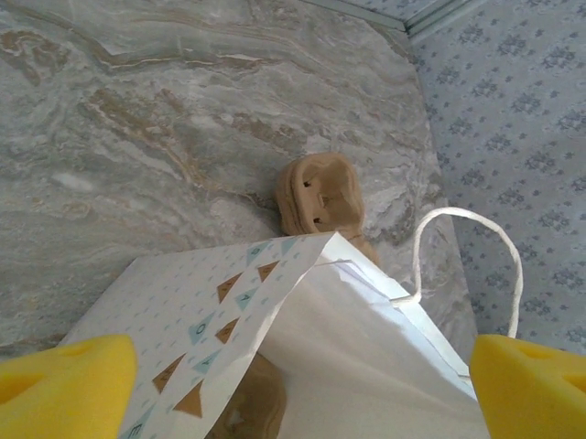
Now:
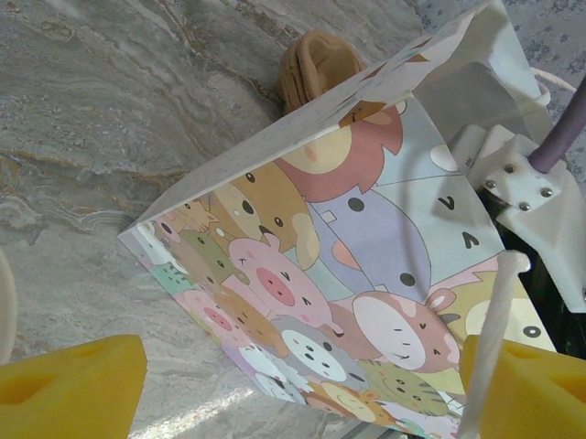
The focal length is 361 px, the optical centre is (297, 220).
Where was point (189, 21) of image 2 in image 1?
[189, 155]
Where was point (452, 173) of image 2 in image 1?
moved
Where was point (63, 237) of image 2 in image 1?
hidden
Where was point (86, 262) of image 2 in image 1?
hidden
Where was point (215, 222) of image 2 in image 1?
moved
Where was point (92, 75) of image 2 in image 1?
[109, 241]
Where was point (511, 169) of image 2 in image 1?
moved
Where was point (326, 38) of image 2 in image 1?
[318, 160]
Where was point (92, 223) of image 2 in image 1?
hidden
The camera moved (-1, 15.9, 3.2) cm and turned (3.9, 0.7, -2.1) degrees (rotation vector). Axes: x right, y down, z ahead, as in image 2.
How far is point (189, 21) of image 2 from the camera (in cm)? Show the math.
Match in image 1: (189, 155)
Lens distortion: small
Without the rotation = (189, 155) rotated by (-3.9, -0.7, 2.1) degrees = (187, 176)
Parallax in y = 176 - 21 = 155 px
Pixels from centre = 176 - 220 = -44 px
Depth = (focal length * move down - pixels from centre * move ahead) / parallax = (361 * 15.9 - (-44) * 3.2) / 155 = (5739.9 - (-140.8)) / 155 = 5880.7 / 155 = 37.9 cm
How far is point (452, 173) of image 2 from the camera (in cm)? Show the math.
Match in image 1: it moved, so can't triangulate
Estimated depth ~ 11.3 cm
